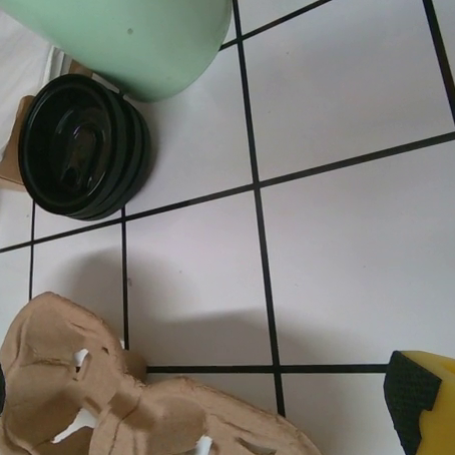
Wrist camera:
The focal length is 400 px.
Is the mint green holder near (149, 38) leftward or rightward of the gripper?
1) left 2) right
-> 1)
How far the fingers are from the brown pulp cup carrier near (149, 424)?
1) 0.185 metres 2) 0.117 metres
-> 2)
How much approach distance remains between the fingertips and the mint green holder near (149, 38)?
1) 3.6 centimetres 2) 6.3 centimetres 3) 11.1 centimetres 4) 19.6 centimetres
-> 4)
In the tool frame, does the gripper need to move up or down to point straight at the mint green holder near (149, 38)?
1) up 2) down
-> 1)
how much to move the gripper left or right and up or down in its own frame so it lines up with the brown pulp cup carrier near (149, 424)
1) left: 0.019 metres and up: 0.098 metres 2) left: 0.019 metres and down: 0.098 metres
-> 2)
